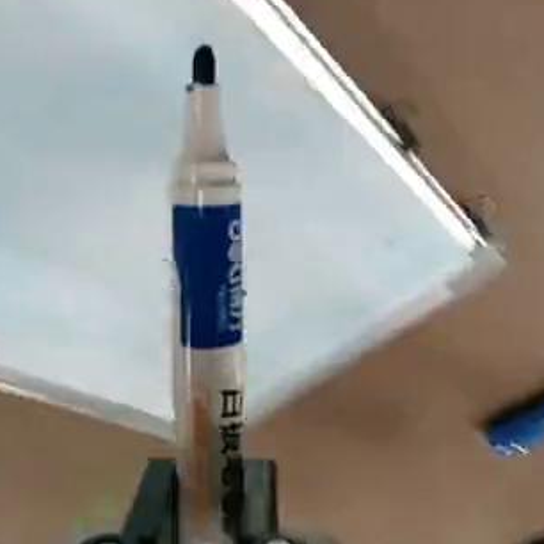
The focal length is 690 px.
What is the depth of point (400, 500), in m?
0.877
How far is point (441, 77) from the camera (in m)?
0.369
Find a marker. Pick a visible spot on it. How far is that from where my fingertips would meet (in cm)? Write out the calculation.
Where the fingertips would meet: at (213, 495), depth: about 15.6 cm
Marker: at (205, 180), depth: about 12.5 cm
Ahead = object depth - fingertip depth = 12.5 - 15.6 = -3.1 cm
Right of the fingertips: about 0.0 cm
Down from the fingertips: about -6.7 cm
Straight-line distance = sqrt(ahead^2 + right^2 + down^2) = sqrt((-3.1)^2 + 0.0^2 + (-6.7)^2) = 7.4 cm
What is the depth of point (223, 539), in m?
0.137
